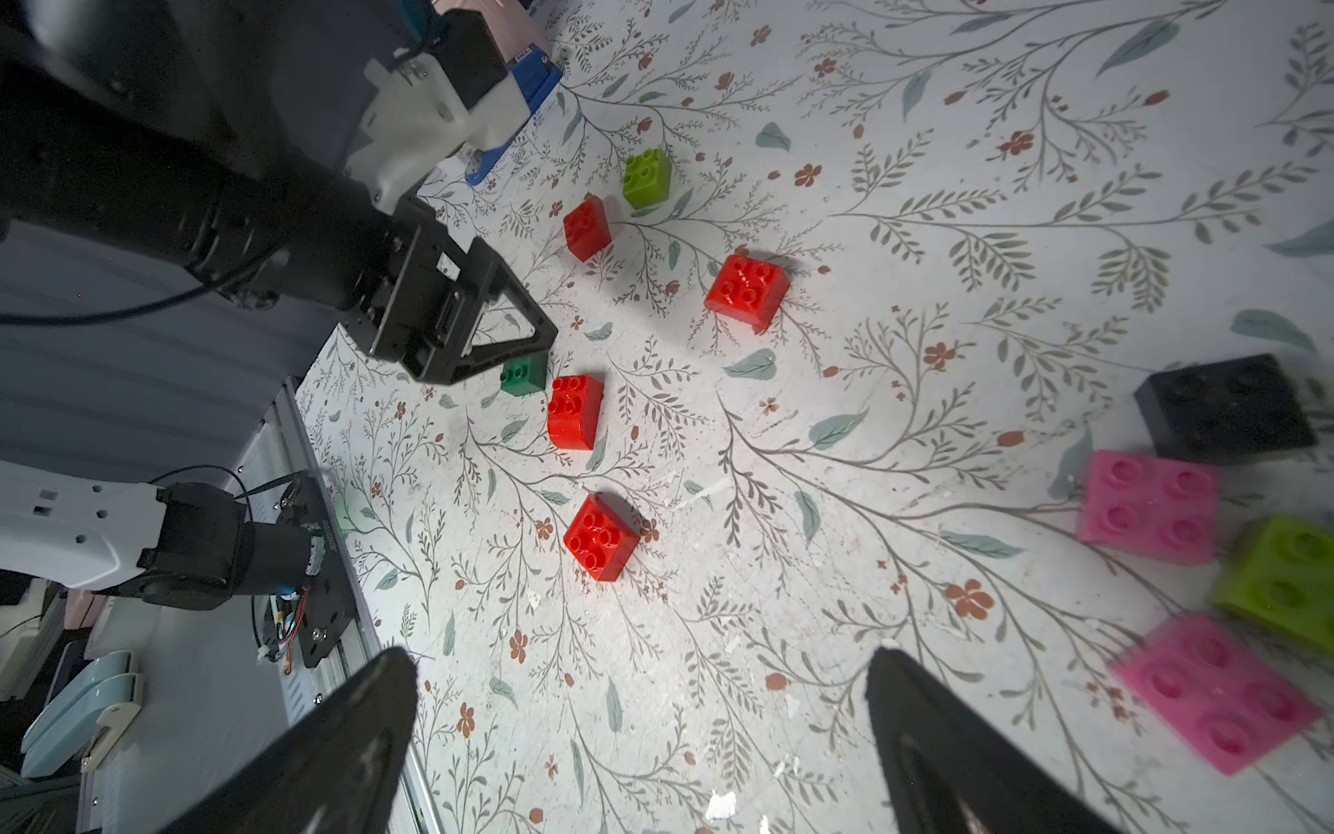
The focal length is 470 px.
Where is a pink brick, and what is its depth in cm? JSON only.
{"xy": [1150, 499], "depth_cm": 16.6}
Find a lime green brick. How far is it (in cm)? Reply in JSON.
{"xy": [646, 186], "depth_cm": 36.0}
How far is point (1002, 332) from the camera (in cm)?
22.1
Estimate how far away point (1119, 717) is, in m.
0.17
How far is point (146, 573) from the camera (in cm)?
35.8
